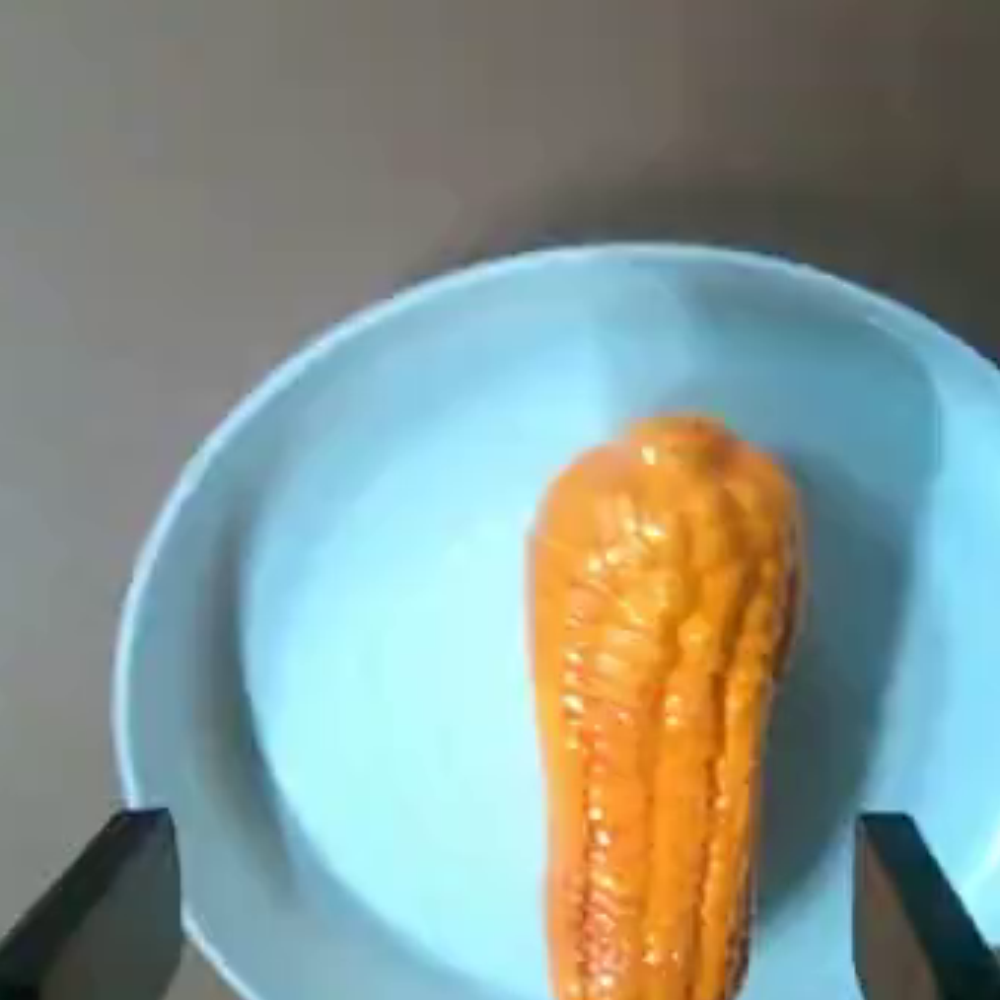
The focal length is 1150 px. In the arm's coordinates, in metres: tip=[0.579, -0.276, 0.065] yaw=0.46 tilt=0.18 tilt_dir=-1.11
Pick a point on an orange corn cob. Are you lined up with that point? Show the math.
Orange corn cob: pixel (664, 548)
Going straight down, the gripper lands at: (532, 726)
Gap right in the picture ~ 0.020 m
Gap up in the picture ~ 0.034 m
Picture right, in the arm's axes = (cos(yaw), sin(yaw)) = (cos(0.46), sin(0.46)) = (0.896, 0.444)
Picture up, in the arm's axes = (-sin(yaw), cos(yaw)) = (-0.444, 0.896)
Move = gap right * picture right + gap up * picture up = 0.020 * (0.896, 0.444) + 0.034 * (-0.444, 0.896) = (0.003, 0.039) m
Target = tip + move = (0.579, -0.276) + (0.003, 0.039) = (0.582, -0.237) m
Length of the move = sqrt(0.003**2 + 0.039**2) = 0.039 m
Lined up (within 0.02 m)? 0.039 >= 0.02, so no
